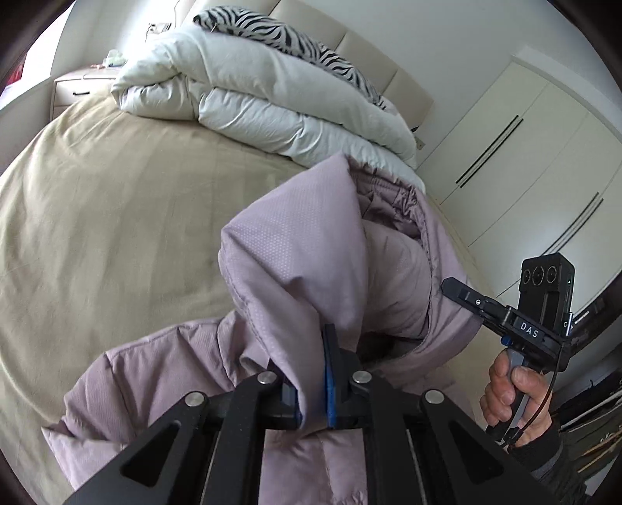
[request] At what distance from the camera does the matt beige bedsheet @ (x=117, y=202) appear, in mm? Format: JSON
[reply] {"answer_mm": 224}
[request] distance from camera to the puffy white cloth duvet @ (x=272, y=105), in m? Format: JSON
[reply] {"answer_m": 0.457}
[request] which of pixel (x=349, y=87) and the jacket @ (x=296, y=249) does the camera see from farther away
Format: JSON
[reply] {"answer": "pixel (x=349, y=87)"}
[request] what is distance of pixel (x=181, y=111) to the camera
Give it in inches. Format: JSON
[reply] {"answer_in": 15.5}
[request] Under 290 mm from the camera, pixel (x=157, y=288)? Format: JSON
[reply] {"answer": true}
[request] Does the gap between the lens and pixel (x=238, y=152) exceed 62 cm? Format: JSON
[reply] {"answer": false}
